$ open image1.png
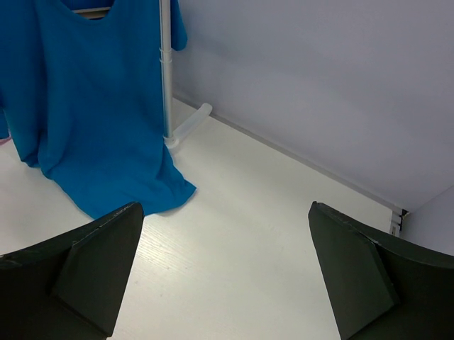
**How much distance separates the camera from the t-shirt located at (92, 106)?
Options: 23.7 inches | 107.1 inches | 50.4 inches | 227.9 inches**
23.7 inches

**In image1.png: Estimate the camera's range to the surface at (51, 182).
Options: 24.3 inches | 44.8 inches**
24.3 inches

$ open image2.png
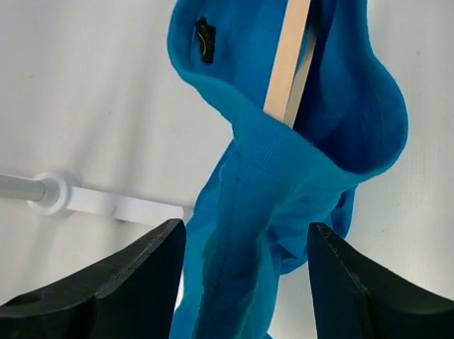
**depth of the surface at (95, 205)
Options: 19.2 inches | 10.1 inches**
19.2 inches

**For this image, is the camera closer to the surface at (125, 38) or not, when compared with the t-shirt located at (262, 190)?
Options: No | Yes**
No

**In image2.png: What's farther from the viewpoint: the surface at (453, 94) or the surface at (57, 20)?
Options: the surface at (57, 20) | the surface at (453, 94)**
the surface at (57, 20)

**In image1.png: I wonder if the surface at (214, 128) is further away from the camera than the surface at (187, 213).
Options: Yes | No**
Yes

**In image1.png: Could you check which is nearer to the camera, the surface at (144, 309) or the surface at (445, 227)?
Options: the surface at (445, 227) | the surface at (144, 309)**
the surface at (144, 309)

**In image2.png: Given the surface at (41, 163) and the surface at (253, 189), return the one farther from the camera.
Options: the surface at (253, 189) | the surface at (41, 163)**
the surface at (41, 163)

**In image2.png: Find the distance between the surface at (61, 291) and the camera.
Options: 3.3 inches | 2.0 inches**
3.3 inches

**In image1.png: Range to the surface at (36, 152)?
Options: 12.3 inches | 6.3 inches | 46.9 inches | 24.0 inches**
24.0 inches

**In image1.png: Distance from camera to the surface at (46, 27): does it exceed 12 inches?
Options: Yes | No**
Yes

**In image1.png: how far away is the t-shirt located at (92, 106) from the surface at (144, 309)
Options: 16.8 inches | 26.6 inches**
16.8 inches

